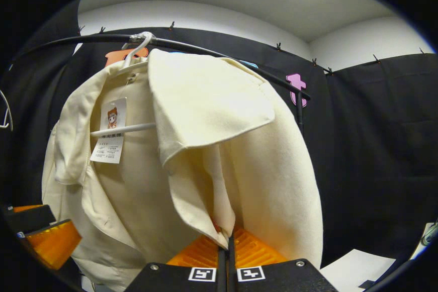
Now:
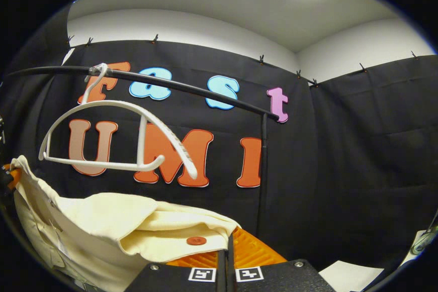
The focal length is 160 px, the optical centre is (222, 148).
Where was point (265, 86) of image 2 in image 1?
[284, 72]
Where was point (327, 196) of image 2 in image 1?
[344, 182]
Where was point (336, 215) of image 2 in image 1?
[352, 201]
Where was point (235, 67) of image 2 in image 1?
[254, 52]
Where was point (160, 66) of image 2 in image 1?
[180, 51]
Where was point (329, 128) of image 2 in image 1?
[346, 116]
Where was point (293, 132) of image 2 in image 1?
[311, 117]
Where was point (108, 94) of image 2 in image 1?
hidden
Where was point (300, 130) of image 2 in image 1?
[318, 116]
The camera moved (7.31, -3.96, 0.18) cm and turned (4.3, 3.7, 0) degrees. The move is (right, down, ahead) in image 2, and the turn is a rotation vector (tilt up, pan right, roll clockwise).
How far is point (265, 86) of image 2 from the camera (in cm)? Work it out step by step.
In image 1: (284, 72)
Lens distortion: too large to triangulate
Estimated depth: about 106.3 cm
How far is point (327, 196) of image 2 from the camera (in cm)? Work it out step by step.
In image 1: (344, 182)
Lens distortion: too large to triangulate
Estimated depth: about 91.6 cm
